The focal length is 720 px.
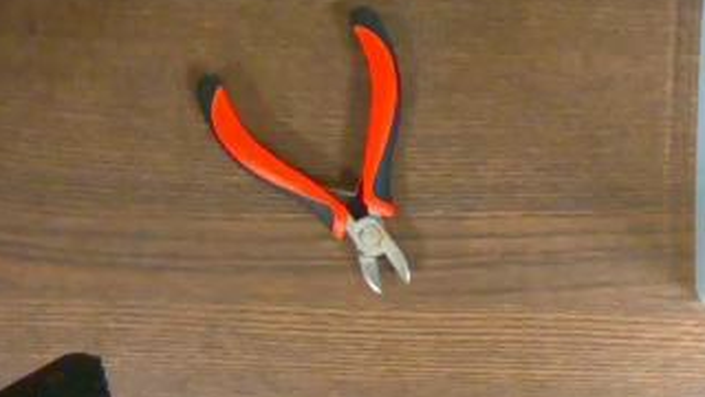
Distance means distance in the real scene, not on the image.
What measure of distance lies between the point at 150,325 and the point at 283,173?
7.7 cm

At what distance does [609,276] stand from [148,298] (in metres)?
0.178

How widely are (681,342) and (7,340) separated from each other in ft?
0.845

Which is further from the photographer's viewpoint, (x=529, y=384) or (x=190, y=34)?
(x=190, y=34)

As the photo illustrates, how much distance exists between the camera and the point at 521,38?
0.283 meters

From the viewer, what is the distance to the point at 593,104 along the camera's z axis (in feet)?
0.910

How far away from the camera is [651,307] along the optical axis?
0.269m

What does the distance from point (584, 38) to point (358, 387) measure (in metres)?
0.164

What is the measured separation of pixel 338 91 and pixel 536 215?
0.093 meters

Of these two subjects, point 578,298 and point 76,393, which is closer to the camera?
point 76,393

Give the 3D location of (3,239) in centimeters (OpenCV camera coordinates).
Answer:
(-13.4, 1.5, 30.1)

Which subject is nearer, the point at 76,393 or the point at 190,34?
the point at 76,393

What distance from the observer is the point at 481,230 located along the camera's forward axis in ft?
0.915

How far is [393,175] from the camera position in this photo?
0.935 feet

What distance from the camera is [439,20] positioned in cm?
28.8

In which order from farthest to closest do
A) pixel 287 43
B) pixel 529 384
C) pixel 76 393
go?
pixel 287 43
pixel 529 384
pixel 76 393

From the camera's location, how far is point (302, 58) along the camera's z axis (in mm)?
293

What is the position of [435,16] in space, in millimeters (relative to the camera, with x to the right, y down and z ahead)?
(34, -75, 288)

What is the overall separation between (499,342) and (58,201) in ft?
0.592

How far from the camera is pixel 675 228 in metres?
0.270

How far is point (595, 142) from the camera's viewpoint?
27.6 cm

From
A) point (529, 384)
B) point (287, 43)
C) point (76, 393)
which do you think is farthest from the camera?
point (287, 43)

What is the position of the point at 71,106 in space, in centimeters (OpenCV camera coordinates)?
(-11.1, -3.7, 30.3)
